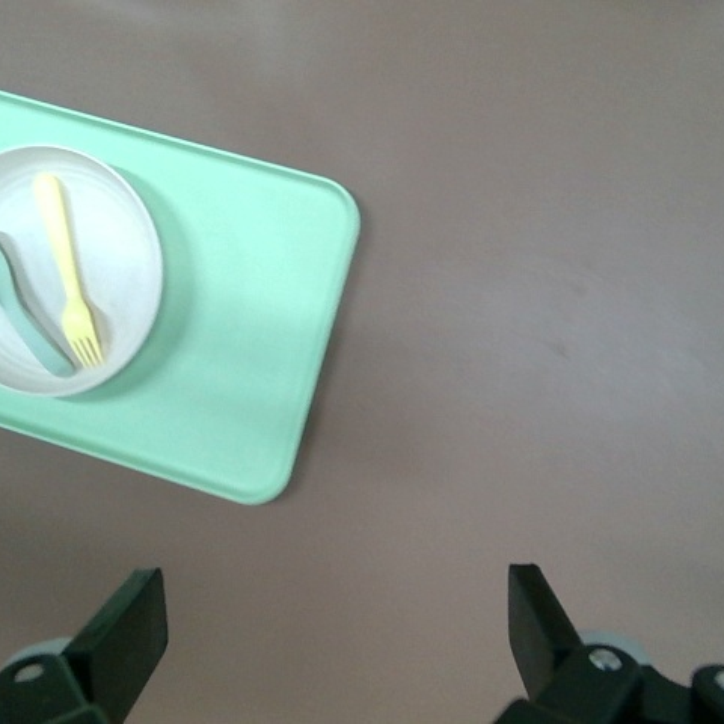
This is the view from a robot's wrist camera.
**Question:** Which half of the picture (left or right) would you mask so that the plate near (112, 230) disappears?
**Answer:** left

**Question:** Which side should I shove the tray near (207, 411) from, right or left, so it slides out of the frame across the more distant side edge?
**Answer:** left

